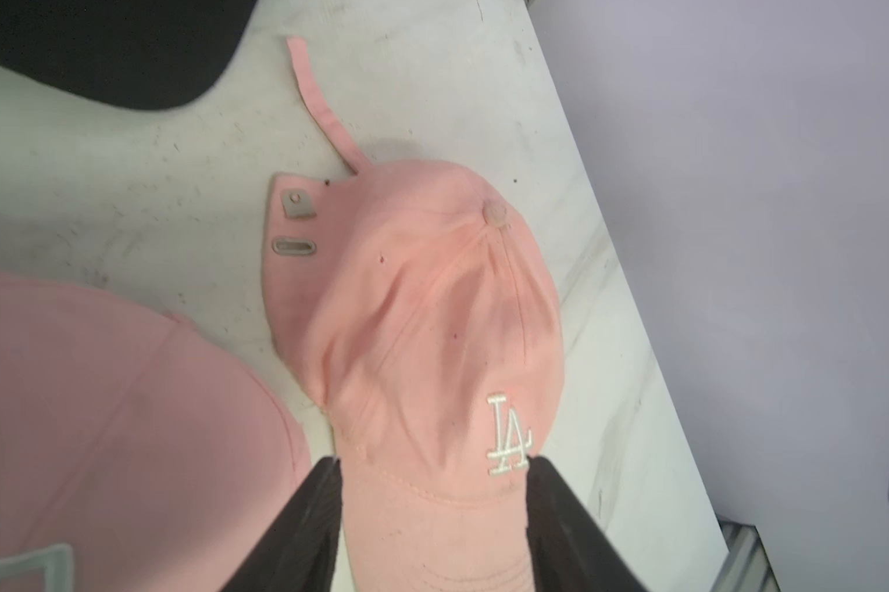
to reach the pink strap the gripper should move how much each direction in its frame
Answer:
The TCP reaches the pink strap after a tool-frame translation of 8.2 centimeters left, 4.4 centimeters up and 23.2 centimeters forward.
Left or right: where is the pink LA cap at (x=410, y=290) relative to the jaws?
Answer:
To center on the pink LA cap at (x=410, y=290), the arm must translate left.
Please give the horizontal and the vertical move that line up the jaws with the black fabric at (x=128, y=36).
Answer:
Lining up the fingers on the black fabric at (x=128, y=36) means moving them 16.5 centimeters left and 9.3 centimeters up.
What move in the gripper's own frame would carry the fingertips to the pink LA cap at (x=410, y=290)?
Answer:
The fingertips will meet the pink LA cap at (x=410, y=290) after a gripper-frame move of 1.6 centimeters left, 2.4 centimeters down and 12.3 centimeters forward.
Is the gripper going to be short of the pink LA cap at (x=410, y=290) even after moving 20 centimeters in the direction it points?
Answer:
No.
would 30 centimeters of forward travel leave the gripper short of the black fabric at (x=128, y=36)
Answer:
No.
